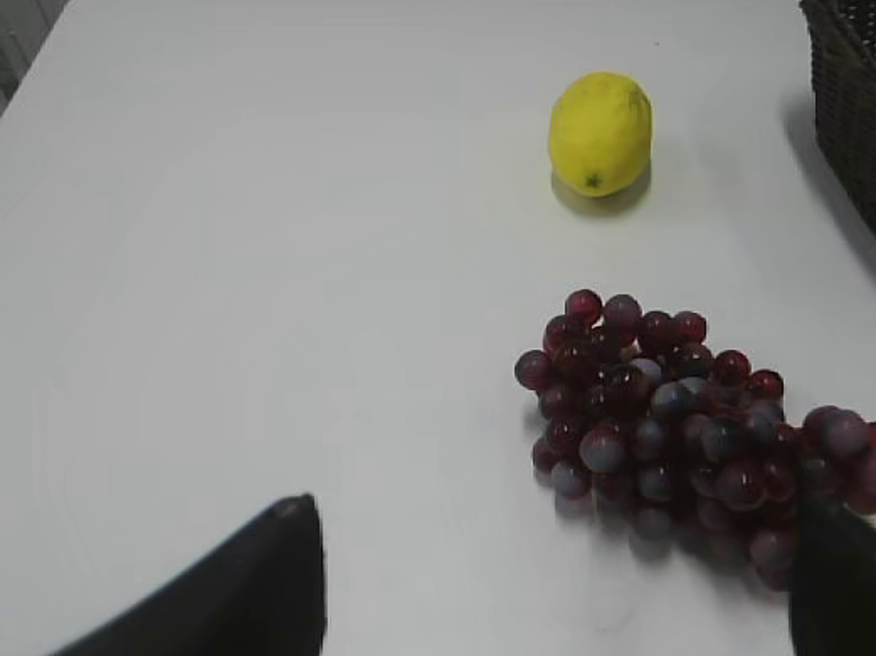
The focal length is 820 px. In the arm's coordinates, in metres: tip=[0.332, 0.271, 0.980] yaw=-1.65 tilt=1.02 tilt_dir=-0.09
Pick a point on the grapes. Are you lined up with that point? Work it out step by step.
Grapes: at (707, 446)
Spot straight below the gripper: below the image
Gap right in the image: about 0.066 m
Gap up in the image: about 0.118 m
Image right, in the arm's axes = (cos(yaw), sin(yaw)) = (cos(-1.65), sin(-1.65)) = (-0.079, -0.997)
Image up, in the arm's axes = (-sin(yaw), cos(yaw)) = (0.997, -0.079)
Move = gap right * image right + gap up * image up = 0.066 * (-0.079, -0.997) + 0.118 * (0.997, -0.079) = (0.112, -0.075) m
Target = tip + move = (0.332, 0.271) + (0.112, -0.075) = (0.444, 0.196) m
Distance to move = sqrt(0.112^2 + (-0.075)^2) = 0.135 m
Lined up (within 0.02 m)? 0.135 >= 0.02, so no
